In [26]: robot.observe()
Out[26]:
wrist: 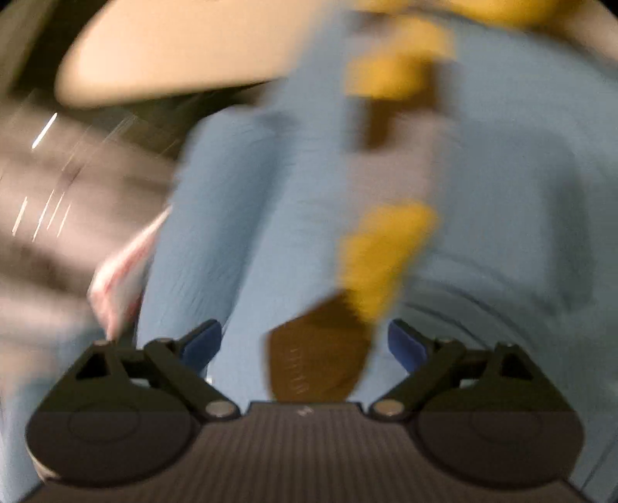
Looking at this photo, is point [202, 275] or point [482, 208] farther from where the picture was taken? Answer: Point [202, 275].
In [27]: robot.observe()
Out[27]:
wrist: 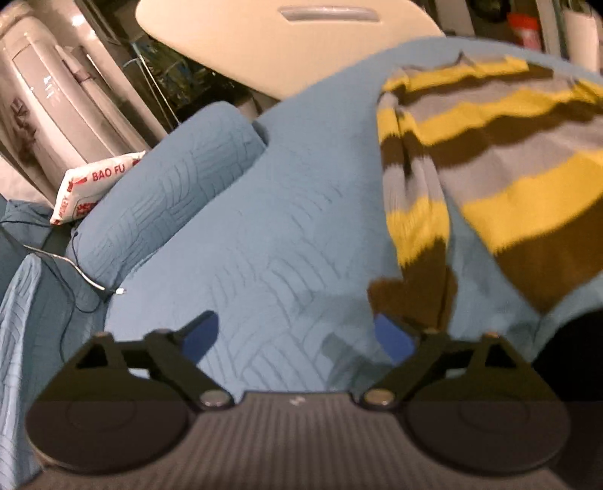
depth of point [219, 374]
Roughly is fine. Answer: 10 inches.
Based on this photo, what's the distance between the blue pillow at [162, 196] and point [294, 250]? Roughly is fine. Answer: 15 inches.
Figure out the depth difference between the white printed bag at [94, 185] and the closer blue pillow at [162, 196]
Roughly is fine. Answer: 4 inches.
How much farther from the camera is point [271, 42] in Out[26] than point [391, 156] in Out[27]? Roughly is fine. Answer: 13 inches.
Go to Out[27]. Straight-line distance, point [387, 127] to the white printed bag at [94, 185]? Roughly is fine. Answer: 30 inches.
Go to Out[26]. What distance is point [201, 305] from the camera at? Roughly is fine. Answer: 18 inches.
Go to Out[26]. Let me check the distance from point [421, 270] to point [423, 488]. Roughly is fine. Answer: 5 inches.
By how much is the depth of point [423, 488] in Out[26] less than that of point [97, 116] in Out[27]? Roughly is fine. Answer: 39 inches.
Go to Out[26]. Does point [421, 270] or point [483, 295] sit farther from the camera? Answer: Point [421, 270].
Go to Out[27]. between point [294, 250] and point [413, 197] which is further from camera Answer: Point [294, 250].
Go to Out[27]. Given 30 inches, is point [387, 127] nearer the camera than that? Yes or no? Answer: Yes.
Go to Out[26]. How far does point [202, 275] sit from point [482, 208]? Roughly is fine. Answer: 17 inches.
